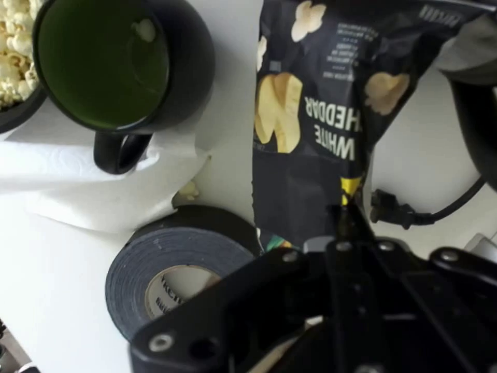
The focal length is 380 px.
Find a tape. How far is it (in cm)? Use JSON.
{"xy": [203, 238], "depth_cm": 31.9}
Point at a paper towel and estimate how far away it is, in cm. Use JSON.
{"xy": [42, 168], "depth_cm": 29.9}
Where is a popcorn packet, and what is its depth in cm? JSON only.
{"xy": [349, 50], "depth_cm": 14.2}
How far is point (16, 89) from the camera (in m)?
0.319
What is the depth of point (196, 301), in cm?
9.9
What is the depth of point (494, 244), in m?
0.353
